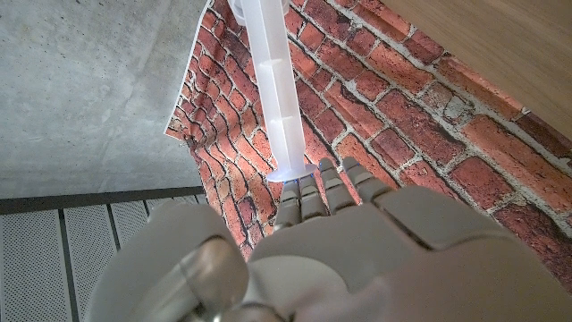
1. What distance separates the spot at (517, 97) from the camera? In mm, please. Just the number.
378
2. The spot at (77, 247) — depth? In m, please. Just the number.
1.015
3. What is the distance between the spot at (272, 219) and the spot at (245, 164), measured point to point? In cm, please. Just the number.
24.1
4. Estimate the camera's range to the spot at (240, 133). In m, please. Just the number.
0.759
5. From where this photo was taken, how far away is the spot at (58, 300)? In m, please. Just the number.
0.862
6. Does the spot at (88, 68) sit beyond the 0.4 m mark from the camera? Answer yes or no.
Yes.
